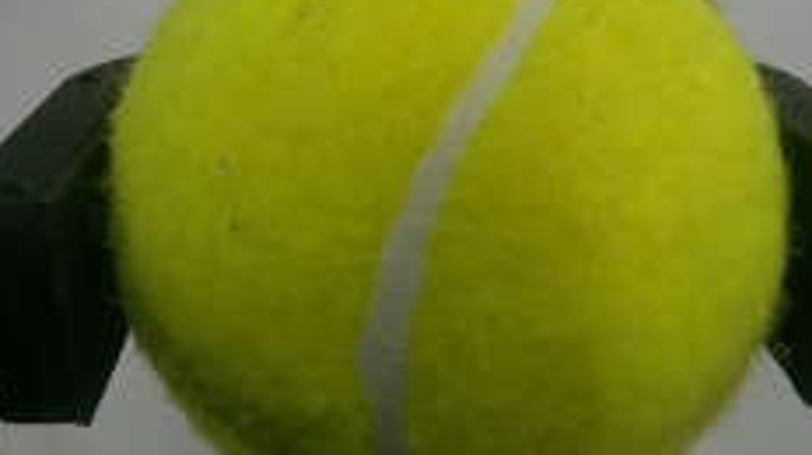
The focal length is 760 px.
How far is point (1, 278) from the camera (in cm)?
7.2
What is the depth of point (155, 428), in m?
0.198
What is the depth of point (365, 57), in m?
0.063
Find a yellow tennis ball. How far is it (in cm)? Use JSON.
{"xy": [449, 201], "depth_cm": 6.1}
